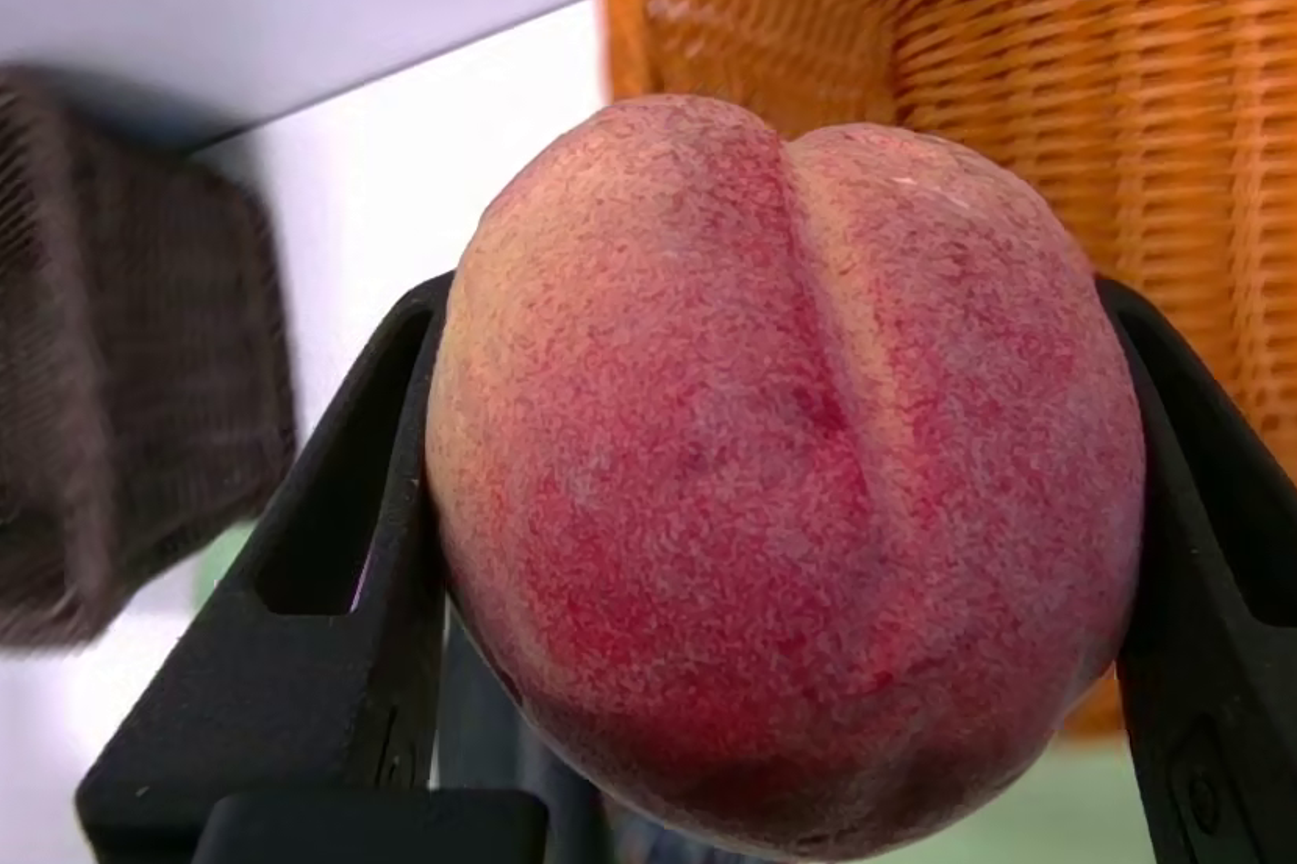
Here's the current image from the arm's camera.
Prompt: In a smallest-to-largest lineup, would putting the peach before the brown basket @ column 21, row 347 be a mistake?
Response: no

Prompt: If the robot grabbed at the view's centre and missed the brown basket @ column 21, row 347, which way should the next attempt move, left or right?
Response: left

